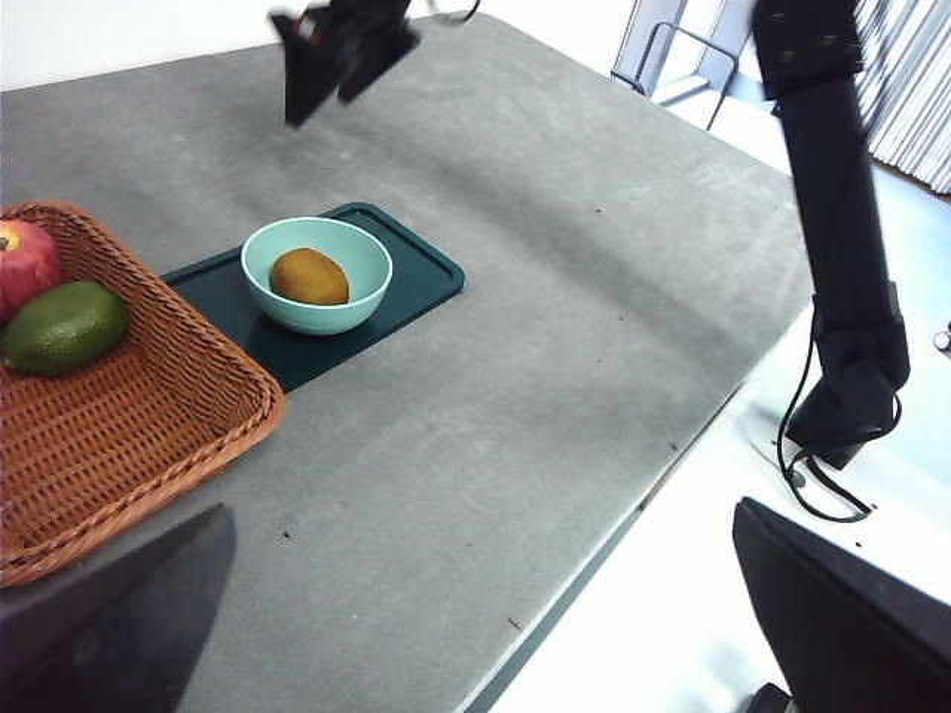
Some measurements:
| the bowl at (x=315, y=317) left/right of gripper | Left. |
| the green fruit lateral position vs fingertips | 28.4 centimeters to the left. |
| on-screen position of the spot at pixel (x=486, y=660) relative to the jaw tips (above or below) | Below. |
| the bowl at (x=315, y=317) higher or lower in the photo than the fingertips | Higher. |
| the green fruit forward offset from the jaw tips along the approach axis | 32.7 centimeters. |
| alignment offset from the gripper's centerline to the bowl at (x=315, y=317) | 13.8 centimeters to the left, 8.7 centimeters down. |
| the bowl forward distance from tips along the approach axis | 41.1 centimeters. |
